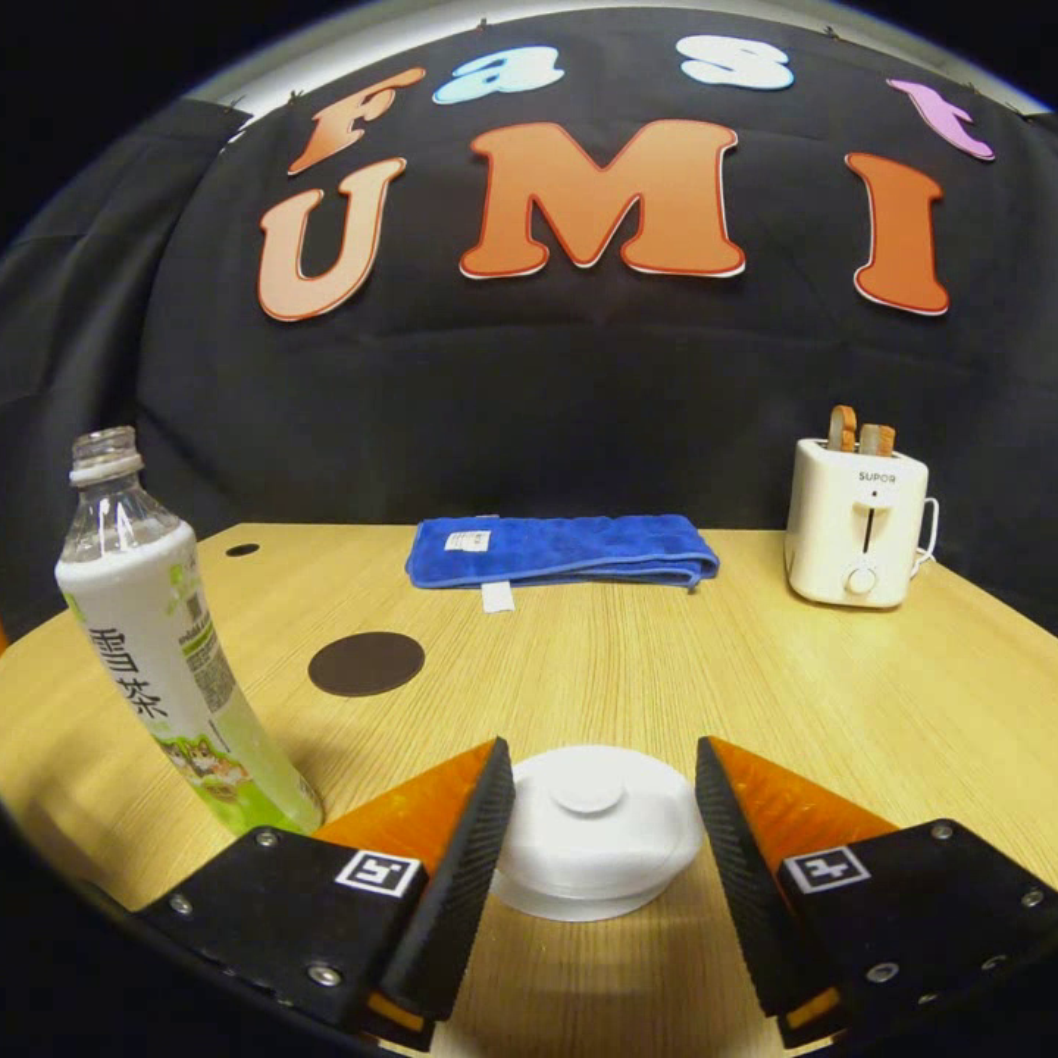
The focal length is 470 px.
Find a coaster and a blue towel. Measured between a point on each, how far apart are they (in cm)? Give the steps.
Coaster: at (368, 663), depth ≈ 33.1 cm
Blue towel: at (642, 548), depth ≈ 53.0 cm
Gap in the image plane ≈ 25.5 cm
Depth gap = 53.0 − 33.1 = 19.9 cm
Straight-line distance = √(gap in the image plane² + depth gap²) = √(25.5² + 19.9²) = 32.3 cm
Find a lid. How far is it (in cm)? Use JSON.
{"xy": [603, 839], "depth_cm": 11.4}
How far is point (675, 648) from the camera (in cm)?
36.7
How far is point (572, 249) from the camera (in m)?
0.50
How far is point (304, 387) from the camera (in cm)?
59.4
